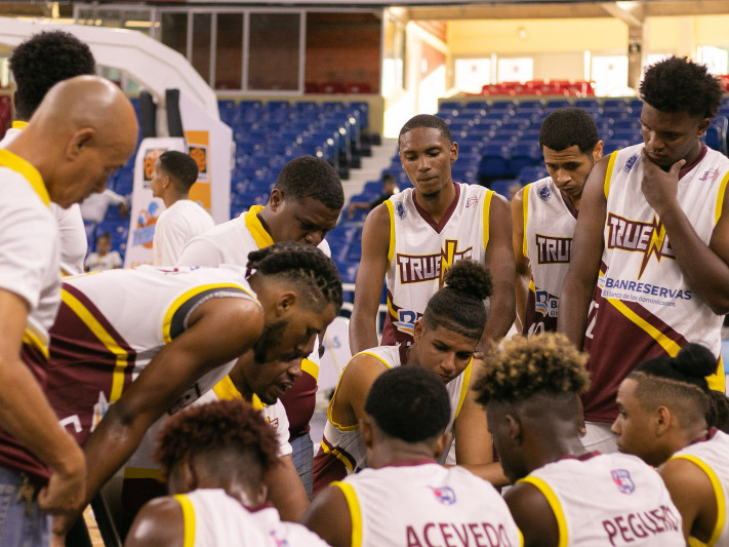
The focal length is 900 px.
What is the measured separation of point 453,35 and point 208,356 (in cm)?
2399

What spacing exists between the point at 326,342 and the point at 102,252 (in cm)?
624

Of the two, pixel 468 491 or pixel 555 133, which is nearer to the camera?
pixel 468 491

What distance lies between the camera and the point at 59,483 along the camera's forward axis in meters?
1.86

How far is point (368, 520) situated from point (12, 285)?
38.6 inches

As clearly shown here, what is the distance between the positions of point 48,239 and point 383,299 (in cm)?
805

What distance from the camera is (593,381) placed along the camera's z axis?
129 inches

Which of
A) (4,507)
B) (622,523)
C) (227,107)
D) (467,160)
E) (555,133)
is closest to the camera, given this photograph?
(4,507)

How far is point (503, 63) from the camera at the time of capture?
2459 centimetres

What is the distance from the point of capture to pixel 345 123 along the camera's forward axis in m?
17.5

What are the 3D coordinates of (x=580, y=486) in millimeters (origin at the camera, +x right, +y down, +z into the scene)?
(563, 555, 2341)

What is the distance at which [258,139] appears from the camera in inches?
678

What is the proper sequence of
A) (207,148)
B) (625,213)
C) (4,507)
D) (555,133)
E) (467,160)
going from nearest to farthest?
(4,507) → (625,213) → (555,133) → (207,148) → (467,160)

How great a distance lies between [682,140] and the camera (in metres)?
3.13

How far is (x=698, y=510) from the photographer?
2.69m

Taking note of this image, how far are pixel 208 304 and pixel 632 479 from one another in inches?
47.6

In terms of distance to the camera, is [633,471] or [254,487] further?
[633,471]

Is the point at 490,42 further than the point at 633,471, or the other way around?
the point at 490,42

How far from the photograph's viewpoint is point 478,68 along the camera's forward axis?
2487cm

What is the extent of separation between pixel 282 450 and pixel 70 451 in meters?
1.40

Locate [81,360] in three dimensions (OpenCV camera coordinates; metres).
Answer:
(-0.68, 0.21, 2.16)

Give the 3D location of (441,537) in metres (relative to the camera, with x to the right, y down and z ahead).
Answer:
(0.18, 0.61, 2.09)

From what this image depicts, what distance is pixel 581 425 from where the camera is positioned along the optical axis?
310cm
